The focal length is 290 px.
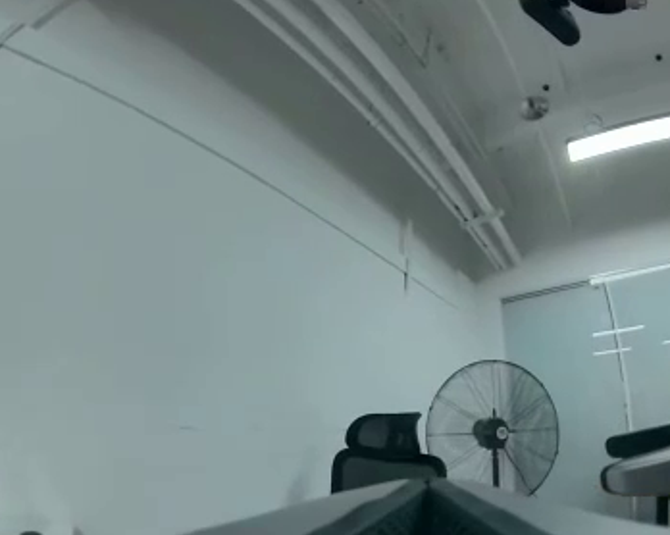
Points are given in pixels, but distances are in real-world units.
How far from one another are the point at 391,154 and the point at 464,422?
229.6 centimetres

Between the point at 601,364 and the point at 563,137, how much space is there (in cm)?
235.9

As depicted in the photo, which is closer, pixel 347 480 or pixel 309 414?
pixel 347 480

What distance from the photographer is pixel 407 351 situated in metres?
1.875

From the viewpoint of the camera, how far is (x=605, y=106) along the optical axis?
1.906 metres

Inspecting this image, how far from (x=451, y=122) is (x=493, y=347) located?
7.587ft

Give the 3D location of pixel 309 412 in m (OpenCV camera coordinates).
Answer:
(-0.140, 0.630, 1.208)

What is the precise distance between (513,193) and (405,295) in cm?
243.7

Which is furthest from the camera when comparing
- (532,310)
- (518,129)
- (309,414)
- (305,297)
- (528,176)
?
(528,176)

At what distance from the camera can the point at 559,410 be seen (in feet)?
6.278

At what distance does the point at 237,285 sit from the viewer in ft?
3.979

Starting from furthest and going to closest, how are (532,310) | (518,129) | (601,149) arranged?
(532,310)
(518,129)
(601,149)

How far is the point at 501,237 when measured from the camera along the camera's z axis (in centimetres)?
258.1

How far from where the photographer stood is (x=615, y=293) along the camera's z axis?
1.995 metres

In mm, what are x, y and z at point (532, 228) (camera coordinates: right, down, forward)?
(2315, -591, 3040)

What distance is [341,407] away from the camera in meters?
1.343

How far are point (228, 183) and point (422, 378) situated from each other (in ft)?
5.489

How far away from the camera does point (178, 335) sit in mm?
988

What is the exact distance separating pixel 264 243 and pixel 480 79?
2.451 meters

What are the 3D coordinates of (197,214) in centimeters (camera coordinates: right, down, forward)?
(-54.1, -21.8, 118.6)

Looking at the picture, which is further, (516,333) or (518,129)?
(516,333)

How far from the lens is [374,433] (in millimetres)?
979
